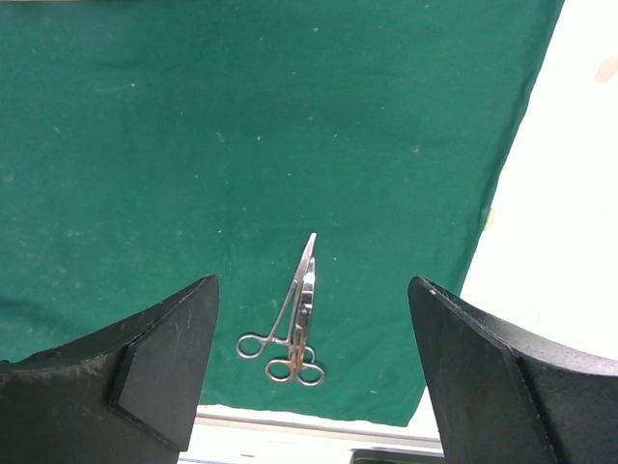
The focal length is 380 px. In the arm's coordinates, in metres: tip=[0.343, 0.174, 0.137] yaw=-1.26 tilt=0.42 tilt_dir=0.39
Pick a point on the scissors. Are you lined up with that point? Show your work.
Scissors: pixel (301, 290)
Spot straight below the gripper: (321, 184)
Gap right in the picture ≈ -0.015 m
Gap up in the picture ≈ -0.089 m
Picture right, in the arm's axes = (cos(yaw), sin(yaw)) = (cos(-1.26), sin(-1.26)) = (0.306, -0.952)
Picture up, in the arm's axes = (-sin(yaw), cos(yaw)) = (0.952, 0.306)
Move = gap right × picture right + gap up × picture up = -0.015 × (0.306, -0.952) + (-0.089) × (0.952, 0.306) = (-0.089, -0.013) m
New position = tip + move = (0.343, 0.174) + (-0.089, -0.013) = (0.254, 0.161) m
Length of the move = √((-0.089)² + (-0.013)²) = 0.090 m
Lined up (within 0.02 m)? 0.090 ≥ 0.02, so no
